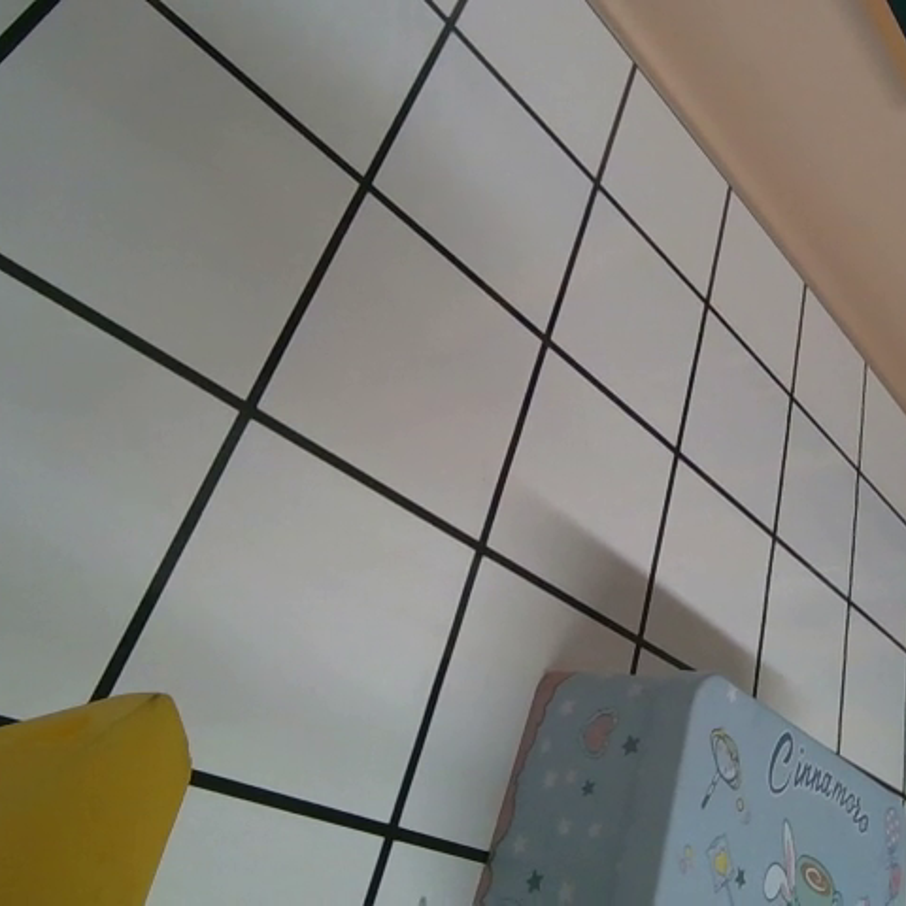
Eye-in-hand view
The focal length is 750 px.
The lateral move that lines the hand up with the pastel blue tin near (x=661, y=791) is 35 millimetres right.
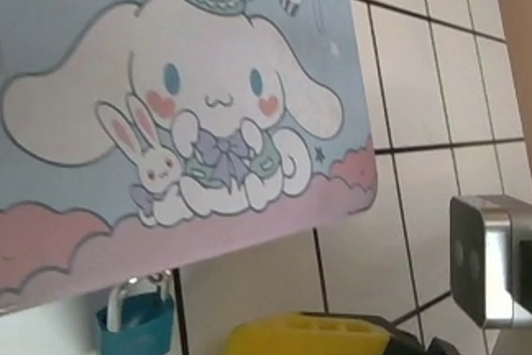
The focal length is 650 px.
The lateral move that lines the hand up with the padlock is 42 millimetres left.
